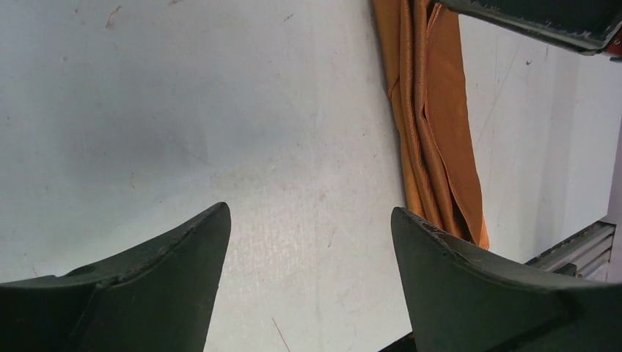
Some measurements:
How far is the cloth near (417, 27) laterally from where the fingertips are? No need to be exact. 3 in to the right
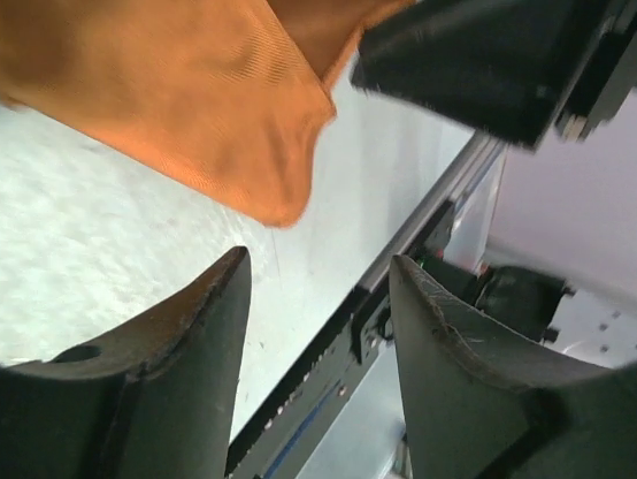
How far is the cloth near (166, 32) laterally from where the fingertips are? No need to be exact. 2 in to the left
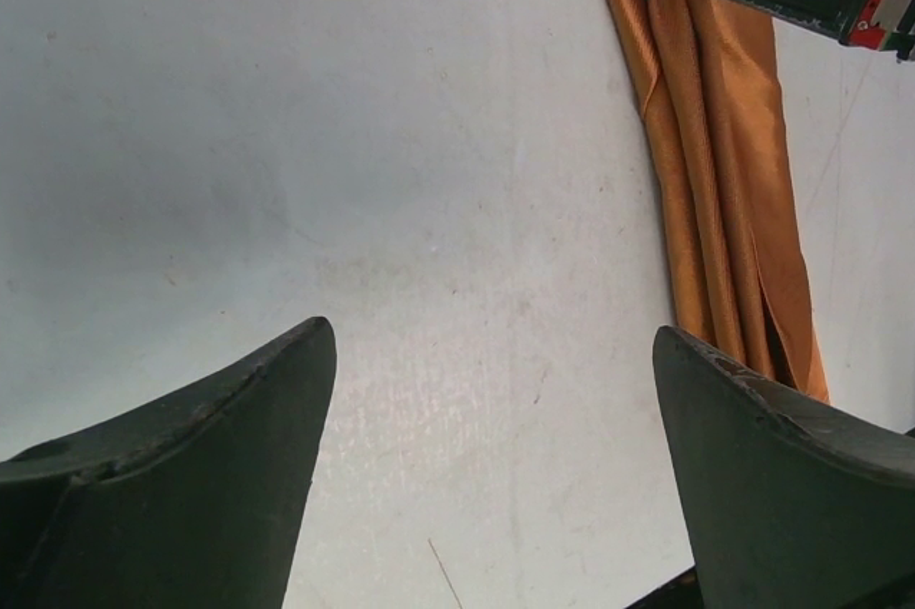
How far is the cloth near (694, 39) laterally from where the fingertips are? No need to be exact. 3 in to the right
